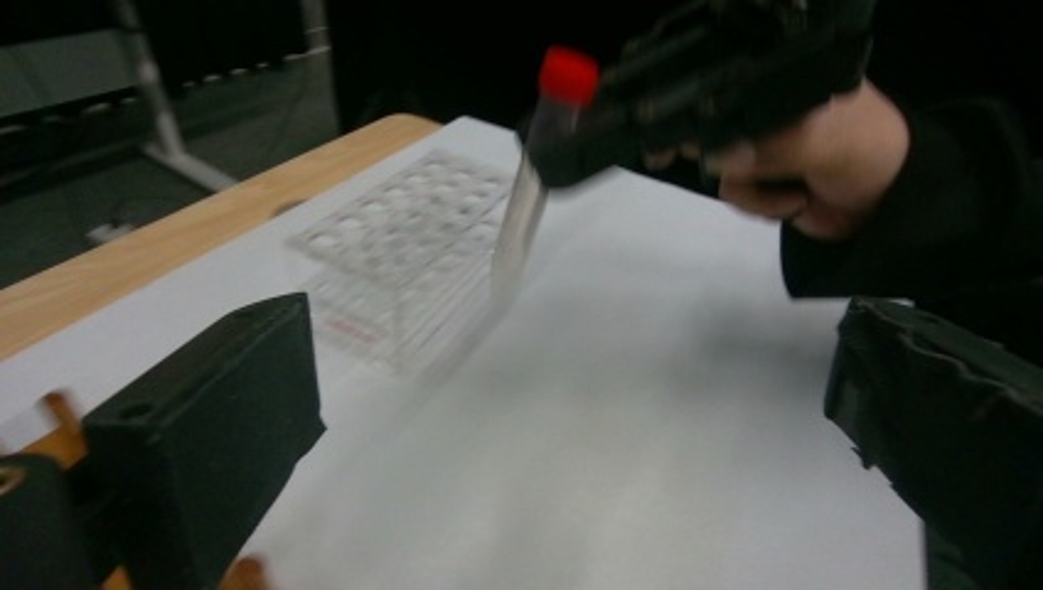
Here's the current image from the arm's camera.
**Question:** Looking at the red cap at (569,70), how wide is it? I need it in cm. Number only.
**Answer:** 2.1

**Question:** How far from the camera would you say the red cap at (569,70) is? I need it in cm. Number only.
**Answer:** 19.7

